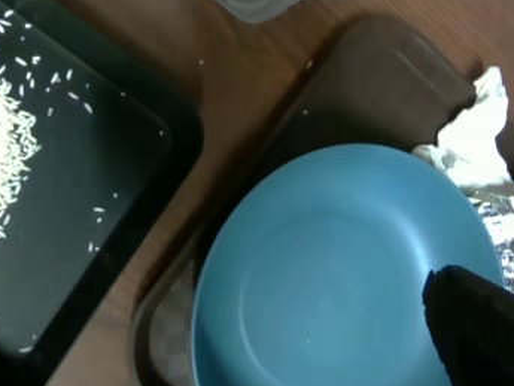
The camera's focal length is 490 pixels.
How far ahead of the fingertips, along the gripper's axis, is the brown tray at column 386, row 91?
25.2 centimetres

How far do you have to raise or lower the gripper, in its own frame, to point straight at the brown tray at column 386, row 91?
6.1 centimetres down

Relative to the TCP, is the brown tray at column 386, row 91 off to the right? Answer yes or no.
Yes

